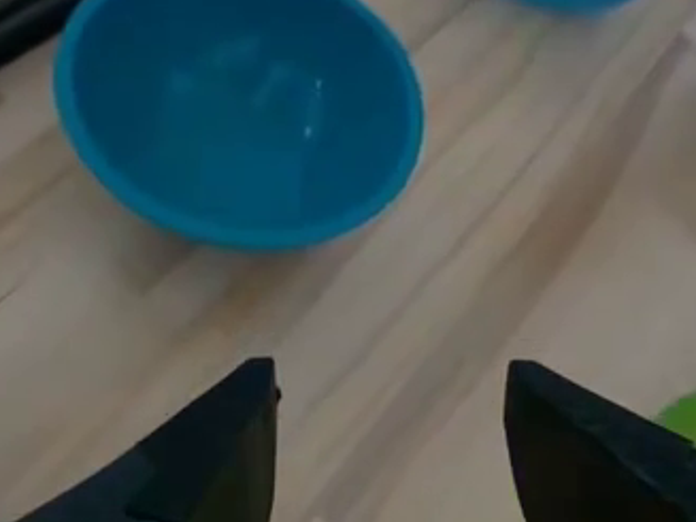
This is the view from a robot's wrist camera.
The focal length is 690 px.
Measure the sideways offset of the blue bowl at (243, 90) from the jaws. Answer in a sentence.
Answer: The arm's lateral step to align the jaws with the blue bowl at (243, 90) is 61 mm to the left.
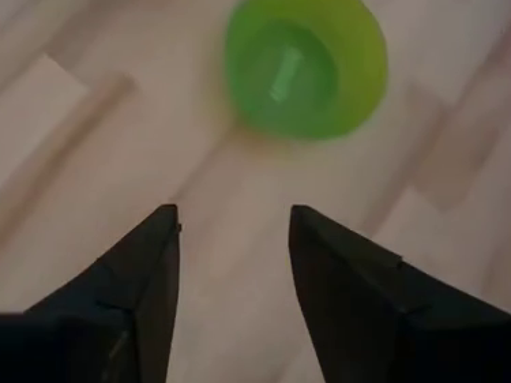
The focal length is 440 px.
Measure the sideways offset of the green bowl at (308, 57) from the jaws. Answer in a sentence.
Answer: The arm's lateral step to align the jaws with the green bowl at (308, 57) is 72 mm to the right.
